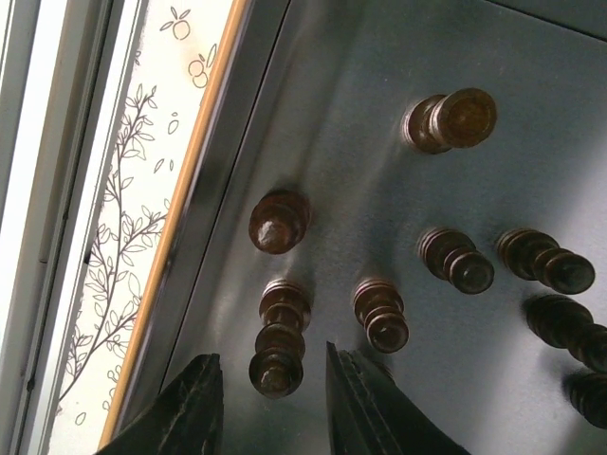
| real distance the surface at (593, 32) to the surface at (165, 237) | 13.2 cm |
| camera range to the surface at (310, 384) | 14.5 cm |
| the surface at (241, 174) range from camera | 13.1 cm |
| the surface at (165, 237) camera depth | 8.3 cm |
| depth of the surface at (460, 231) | 13.3 cm |
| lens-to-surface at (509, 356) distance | 14.1 cm |
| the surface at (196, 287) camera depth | 13.9 cm |
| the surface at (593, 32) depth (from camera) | 12.2 cm |
